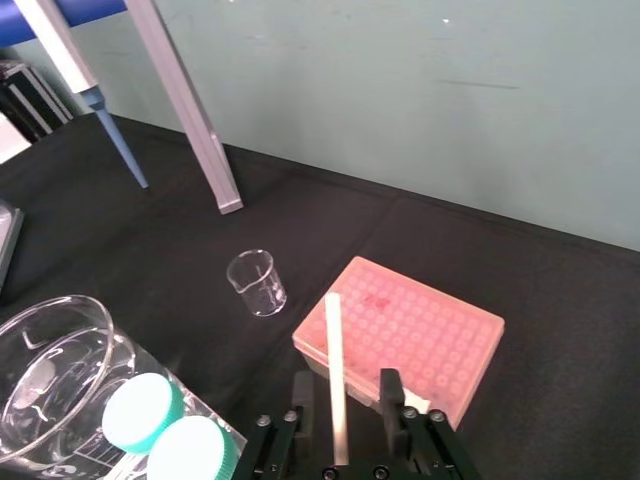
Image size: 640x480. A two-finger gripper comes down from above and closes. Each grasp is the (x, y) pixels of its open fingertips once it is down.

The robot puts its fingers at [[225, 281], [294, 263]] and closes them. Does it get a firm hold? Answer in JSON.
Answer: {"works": true}

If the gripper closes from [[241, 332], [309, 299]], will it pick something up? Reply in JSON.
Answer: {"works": false, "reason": "slips"}

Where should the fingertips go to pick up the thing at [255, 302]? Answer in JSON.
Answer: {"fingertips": [[229, 304], [291, 271]]}

